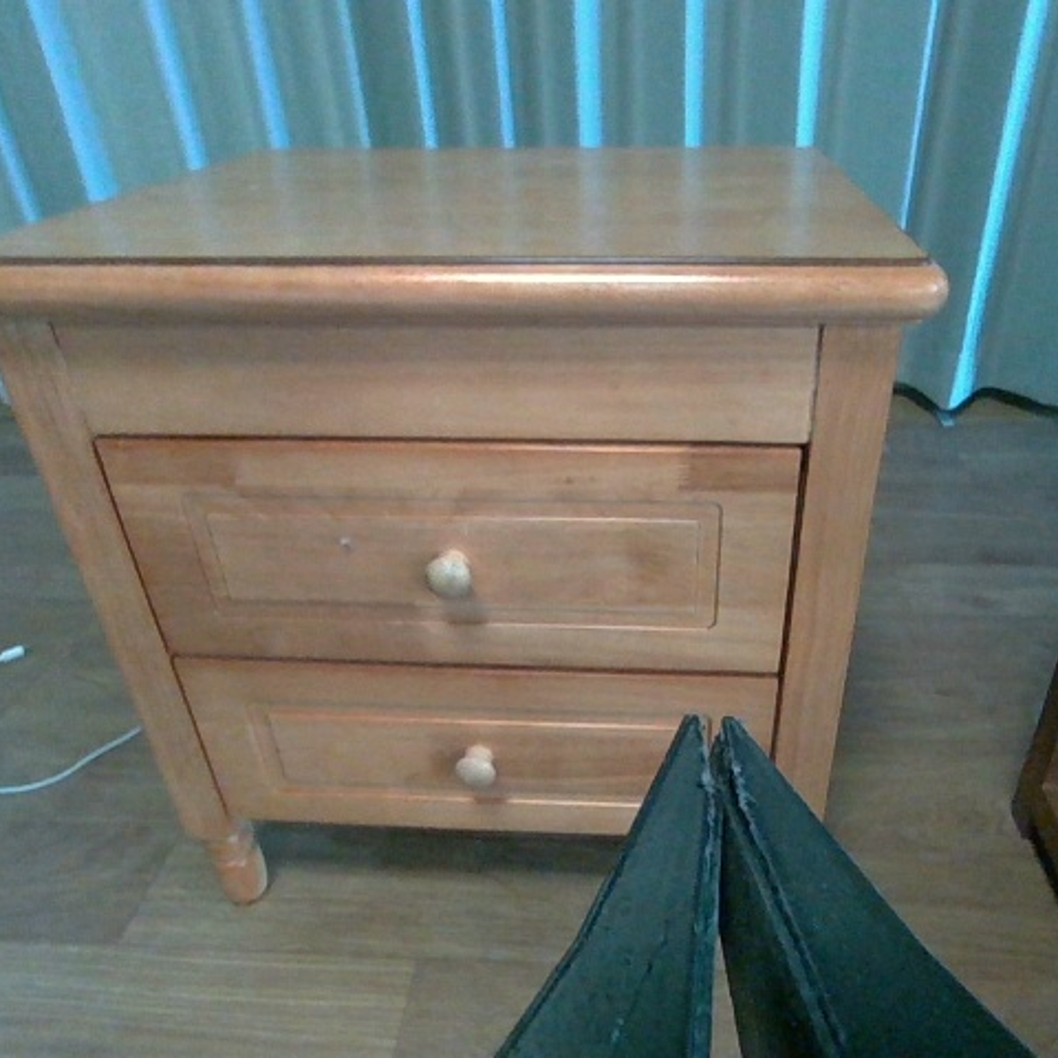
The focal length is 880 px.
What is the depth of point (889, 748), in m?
0.811
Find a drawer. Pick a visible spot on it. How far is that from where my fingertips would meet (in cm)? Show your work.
Where the fingertips would meet: pixel (685, 737), depth ≈ 10.0 cm
Drawer: pixel (278, 549), depth ≈ 48.9 cm
Forward = object depth − fingertip depth = 48.9 − 10.0 = 38.9 cm
Right of the fingertips ≈ -19.6 cm
Down from the fingertips ≈ -1.7 cm
Straight-line distance = √(forward² + right² + down²) = √(38.9² + (-19.6)² + (-1.7)²) = 43.6 cm
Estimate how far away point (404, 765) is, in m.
0.578
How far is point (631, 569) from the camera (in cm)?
48.3
